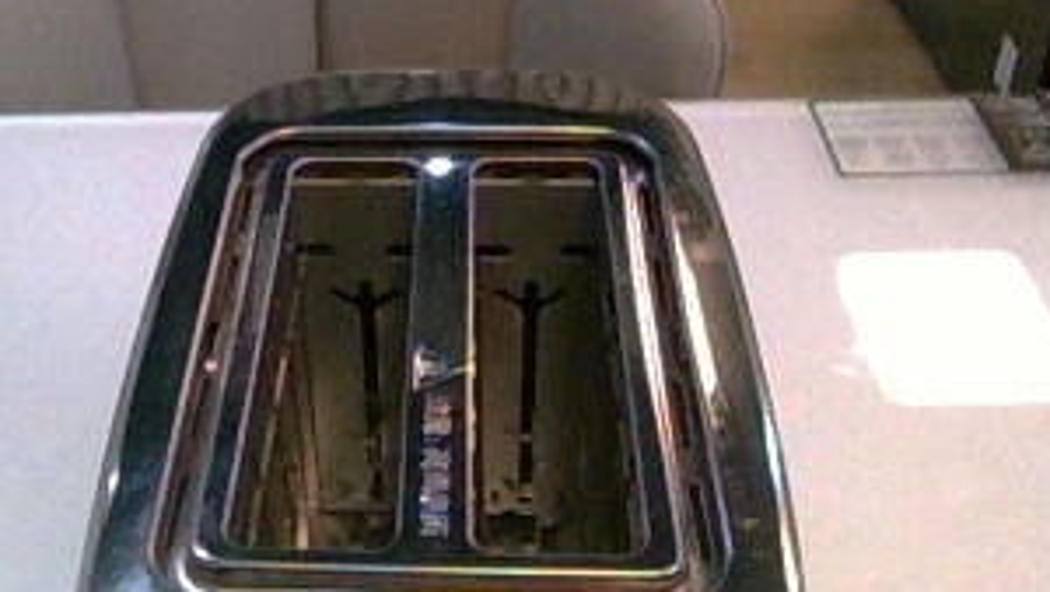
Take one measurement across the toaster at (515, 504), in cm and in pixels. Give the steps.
Actual size ≈ 14.9 cm
Endpoints: (96, 504), (789, 504)
Size in pixels = 789 - 96 = 693 px
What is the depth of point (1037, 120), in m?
0.754
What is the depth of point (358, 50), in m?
0.947
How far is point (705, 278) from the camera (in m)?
0.364
